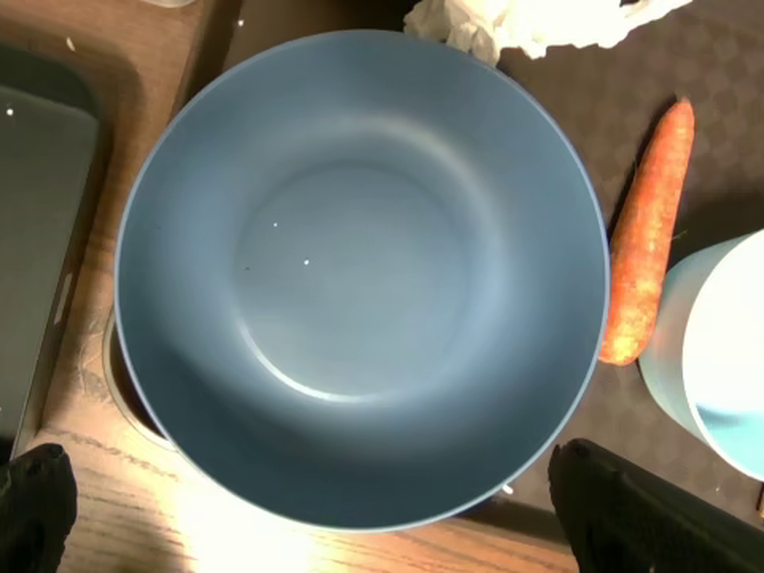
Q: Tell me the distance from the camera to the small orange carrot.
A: Maybe 24.4 cm.
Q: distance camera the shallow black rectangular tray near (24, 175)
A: Approximately 23.8 cm.
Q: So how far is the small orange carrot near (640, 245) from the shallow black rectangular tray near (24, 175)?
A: About 29.1 cm apart.
